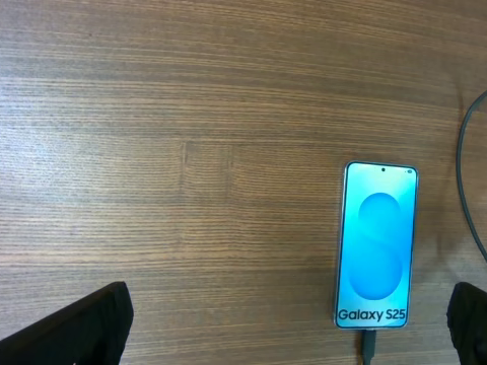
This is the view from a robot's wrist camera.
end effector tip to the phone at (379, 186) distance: 21.3 centimetres
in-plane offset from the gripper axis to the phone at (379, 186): right by 7.6 centimetres / down by 5.8 centimetres
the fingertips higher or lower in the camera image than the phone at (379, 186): lower
